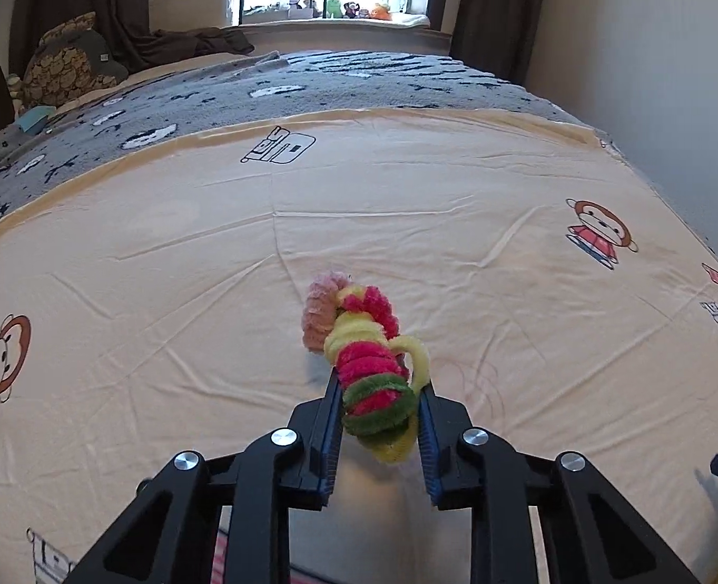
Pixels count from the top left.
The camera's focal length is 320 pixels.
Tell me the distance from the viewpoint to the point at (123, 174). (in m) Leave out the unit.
0.298
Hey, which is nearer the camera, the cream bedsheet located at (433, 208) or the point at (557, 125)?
cream bedsheet located at (433, 208)
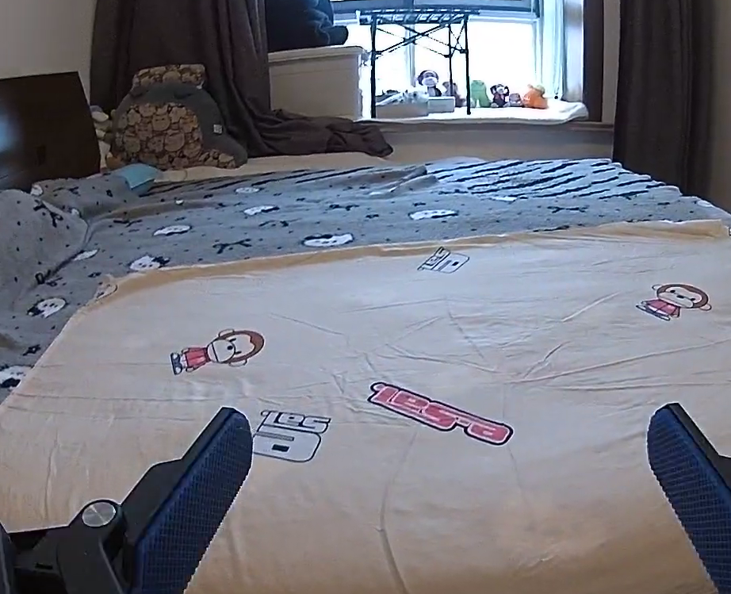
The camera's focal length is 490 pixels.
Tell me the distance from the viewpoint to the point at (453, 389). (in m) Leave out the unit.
0.463
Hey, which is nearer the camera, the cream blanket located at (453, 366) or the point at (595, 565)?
point at (595, 565)
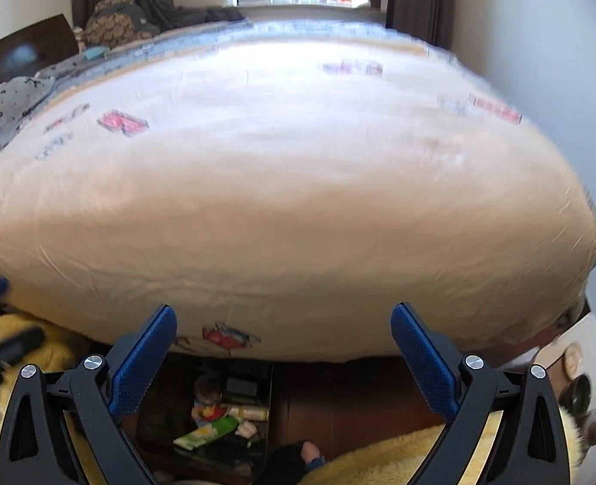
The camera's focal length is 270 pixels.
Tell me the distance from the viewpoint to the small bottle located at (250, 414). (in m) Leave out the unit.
0.451
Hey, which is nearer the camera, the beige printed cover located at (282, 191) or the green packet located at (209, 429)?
beige printed cover
